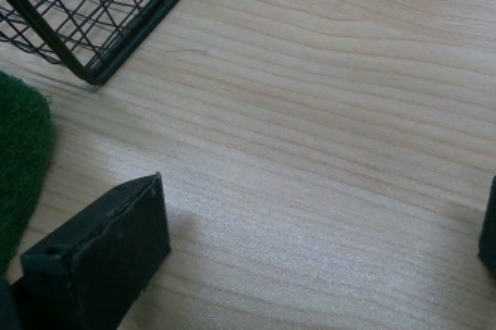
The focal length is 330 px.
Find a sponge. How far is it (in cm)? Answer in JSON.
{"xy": [15, 130], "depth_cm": 9.6}
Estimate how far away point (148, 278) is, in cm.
7.5
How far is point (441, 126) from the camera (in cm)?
11.5
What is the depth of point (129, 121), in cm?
11.8
